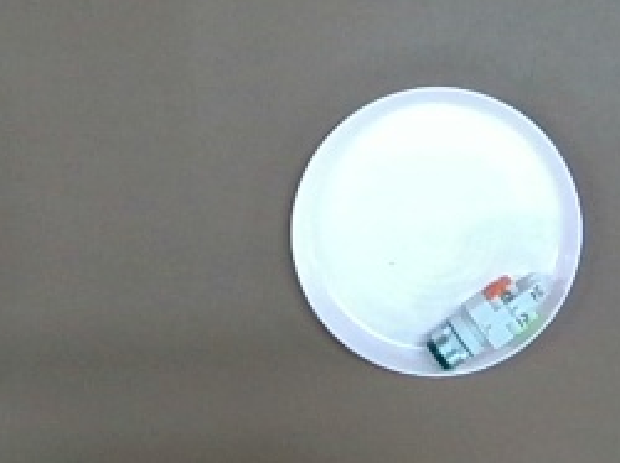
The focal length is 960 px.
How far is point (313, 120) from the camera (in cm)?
61.9
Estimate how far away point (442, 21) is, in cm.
61.0
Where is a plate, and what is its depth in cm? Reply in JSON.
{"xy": [437, 194], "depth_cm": 61.9}
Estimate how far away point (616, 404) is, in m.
0.634
